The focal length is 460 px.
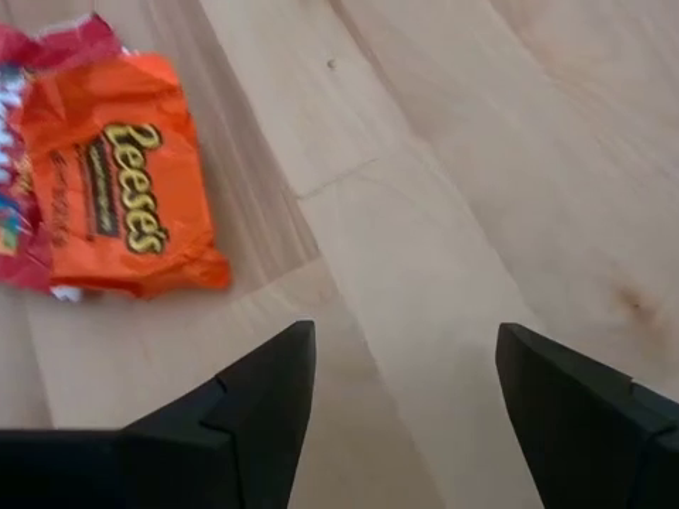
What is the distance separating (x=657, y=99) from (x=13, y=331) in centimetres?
22.1

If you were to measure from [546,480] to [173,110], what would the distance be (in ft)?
0.452

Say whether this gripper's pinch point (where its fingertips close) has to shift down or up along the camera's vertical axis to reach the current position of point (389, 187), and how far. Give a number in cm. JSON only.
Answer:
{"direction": "up", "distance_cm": 4.1}

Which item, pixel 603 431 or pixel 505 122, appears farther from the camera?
pixel 505 122

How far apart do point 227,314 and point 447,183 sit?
0.264 ft

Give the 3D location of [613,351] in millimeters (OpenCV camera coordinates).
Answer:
(77, 27, 123)

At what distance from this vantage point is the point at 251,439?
0.207 feet

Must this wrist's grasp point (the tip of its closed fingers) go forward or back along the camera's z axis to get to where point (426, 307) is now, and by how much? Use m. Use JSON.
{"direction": "forward", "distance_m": 0.026}

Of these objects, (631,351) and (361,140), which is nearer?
(631,351)

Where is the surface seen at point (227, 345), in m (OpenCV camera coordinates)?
(-0.034, 0.028, 0.140)

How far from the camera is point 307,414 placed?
3.76 inches

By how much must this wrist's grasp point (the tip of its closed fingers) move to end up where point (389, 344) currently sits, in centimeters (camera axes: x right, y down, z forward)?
(-0.3, 0.7, 2.5)

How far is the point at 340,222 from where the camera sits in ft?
0.477

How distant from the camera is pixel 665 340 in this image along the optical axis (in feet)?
0.398

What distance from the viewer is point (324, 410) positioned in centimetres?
13.0

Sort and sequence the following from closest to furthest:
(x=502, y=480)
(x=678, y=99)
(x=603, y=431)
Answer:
1. (x=603, y=431)
2. (x=502, y=480)
3. (x=678, y=99)

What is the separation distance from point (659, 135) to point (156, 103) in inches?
6.21

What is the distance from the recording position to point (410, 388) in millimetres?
129

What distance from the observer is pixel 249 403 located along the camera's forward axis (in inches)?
2.57

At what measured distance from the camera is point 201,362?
140 millimetres

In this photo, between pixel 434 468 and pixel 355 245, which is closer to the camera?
pixel 434 468

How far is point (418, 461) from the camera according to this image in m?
0.123

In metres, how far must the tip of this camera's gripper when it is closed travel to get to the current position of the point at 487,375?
0.034

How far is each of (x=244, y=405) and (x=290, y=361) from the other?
0.058 feet

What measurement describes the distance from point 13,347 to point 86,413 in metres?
0.035

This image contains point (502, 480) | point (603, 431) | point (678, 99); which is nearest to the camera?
point (603, 431)

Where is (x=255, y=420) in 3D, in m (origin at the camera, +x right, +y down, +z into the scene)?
(-0.012, 0.023, 0.064)
